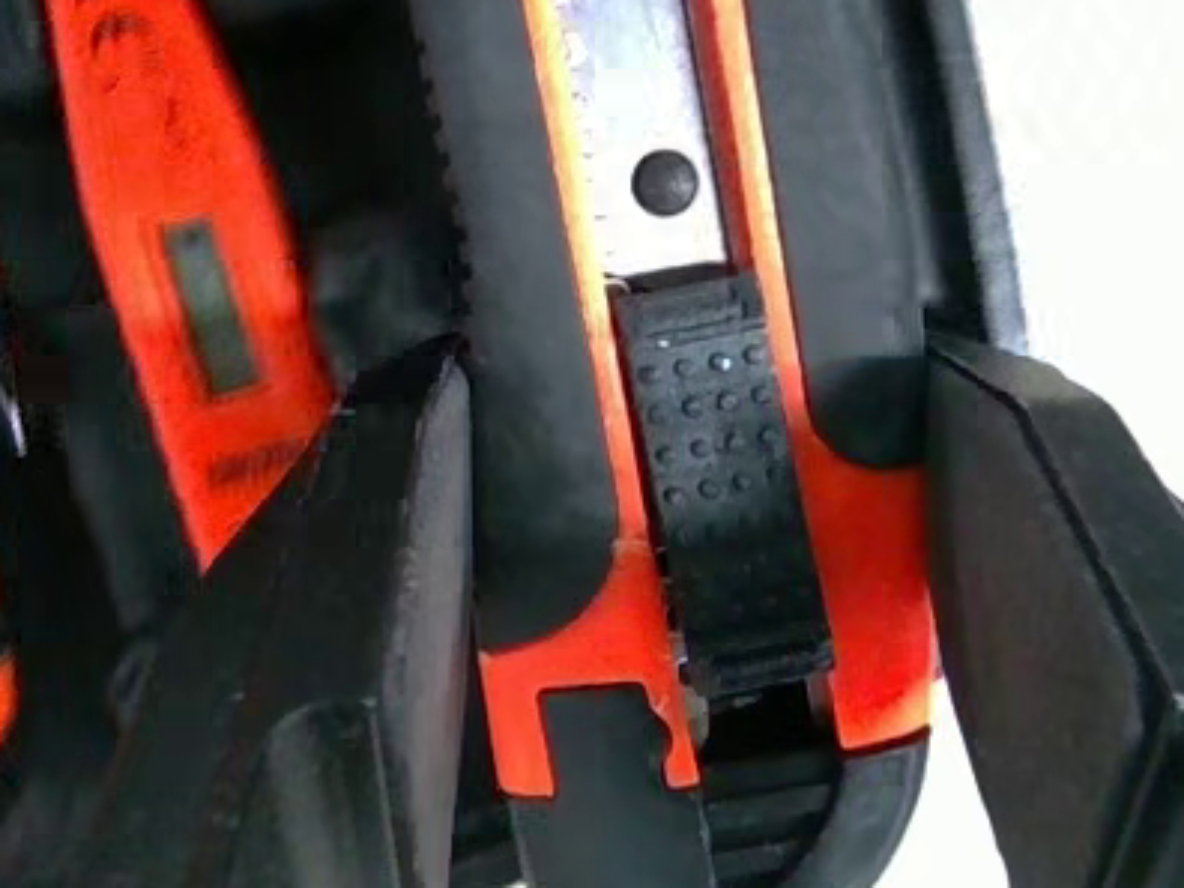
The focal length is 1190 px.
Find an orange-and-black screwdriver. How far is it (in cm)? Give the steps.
Location: (186, 216)
Endpoints: (68, 132), (230, 79)
Size in the image = sqrt((230 - 68)^2 + (132 - 79)^2) = 170 px
Physical size ≈ 1.6 cm
Depth = focal length * physical size / size in the image = 1190 * 1.6 / 170 = 11.2 cm
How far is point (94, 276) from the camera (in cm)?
11.2
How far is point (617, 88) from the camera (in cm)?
9.7
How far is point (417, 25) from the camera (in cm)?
10.0
